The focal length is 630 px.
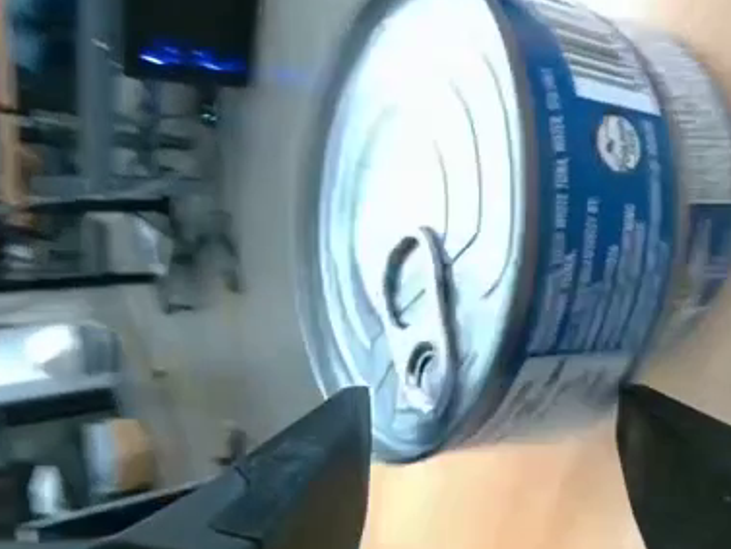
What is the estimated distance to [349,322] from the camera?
0.471ft

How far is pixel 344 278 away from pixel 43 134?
3.225 meters

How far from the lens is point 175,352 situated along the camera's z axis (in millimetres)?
3881

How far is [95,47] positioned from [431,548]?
9.400 feet

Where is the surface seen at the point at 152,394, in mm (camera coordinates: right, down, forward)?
(-1370, 787, 4237)

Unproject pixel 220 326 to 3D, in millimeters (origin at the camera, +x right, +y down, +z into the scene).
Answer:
(-714, 266, 3241)

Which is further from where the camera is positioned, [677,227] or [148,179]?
[148,179]

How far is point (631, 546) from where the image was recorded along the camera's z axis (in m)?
0.153

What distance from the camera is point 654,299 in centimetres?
10.9

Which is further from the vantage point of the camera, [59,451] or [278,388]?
[59,451]

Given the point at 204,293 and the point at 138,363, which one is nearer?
the point at 204,293

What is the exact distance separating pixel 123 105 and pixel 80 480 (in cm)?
226.8

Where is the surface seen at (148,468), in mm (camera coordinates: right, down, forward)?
(-1259, 1141, 3795)

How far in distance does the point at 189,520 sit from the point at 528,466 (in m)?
0.142

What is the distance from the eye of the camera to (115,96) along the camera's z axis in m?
2.898

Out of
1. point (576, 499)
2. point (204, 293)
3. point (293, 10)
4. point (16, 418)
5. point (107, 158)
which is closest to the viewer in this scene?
point (576, 499)

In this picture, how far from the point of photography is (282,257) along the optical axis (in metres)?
2.508

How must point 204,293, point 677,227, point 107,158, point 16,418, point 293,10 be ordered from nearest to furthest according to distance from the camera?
point 677,227 → point 293,10 → point 107,158 → point 204,293 → point 16,418

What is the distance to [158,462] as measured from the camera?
4.087m

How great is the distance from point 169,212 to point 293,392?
1.427 meters

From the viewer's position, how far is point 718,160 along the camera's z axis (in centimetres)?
11.6

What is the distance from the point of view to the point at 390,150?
0.422ft

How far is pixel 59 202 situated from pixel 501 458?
319.7cm
